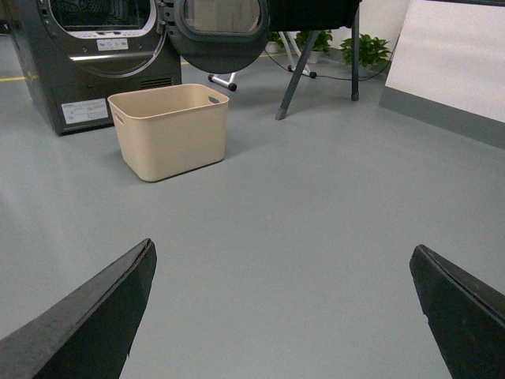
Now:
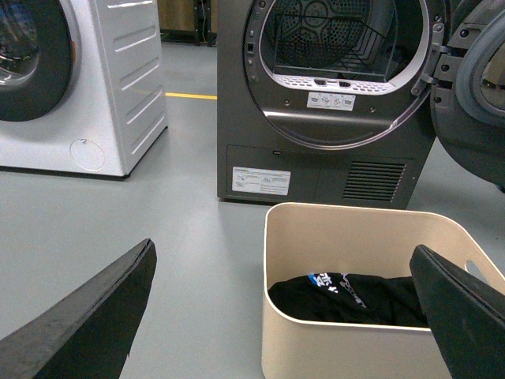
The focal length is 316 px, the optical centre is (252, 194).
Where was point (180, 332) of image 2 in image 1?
[179, 334]
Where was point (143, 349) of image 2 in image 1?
[142, 350]
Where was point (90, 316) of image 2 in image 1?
on the gripper
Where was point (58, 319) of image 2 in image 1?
on the gripper
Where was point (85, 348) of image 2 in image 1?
on the gripper
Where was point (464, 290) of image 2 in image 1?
on the gripper
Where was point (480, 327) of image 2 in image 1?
on the gripper
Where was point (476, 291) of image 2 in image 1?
on the gripper
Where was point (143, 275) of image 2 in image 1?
on the gripper
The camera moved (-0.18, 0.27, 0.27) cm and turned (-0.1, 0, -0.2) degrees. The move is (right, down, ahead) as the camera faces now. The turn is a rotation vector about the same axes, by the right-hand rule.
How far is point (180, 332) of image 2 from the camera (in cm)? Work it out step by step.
Match in image 1: (179, 334)
Lens distortion: small
With the camera's turn undone = (179, 334) rotated by (0.1, 0, 0.2) degrees = (179, 333)
Shift in x = 179 - 180 = -1 px, too small to triangulate
Estimated depth ~ 61.5 cm
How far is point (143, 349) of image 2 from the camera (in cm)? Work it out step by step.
Match in image 1: (142, 350)
Lens distortion: small
With the camera's turn undone = (142, 350) rotated by (0.1, 0, 0.2) degrees = (142, 349)
Shift in x = 142 - 143 = -1 px, too small to triangulate
Estimated depth ~ 58.3 cm
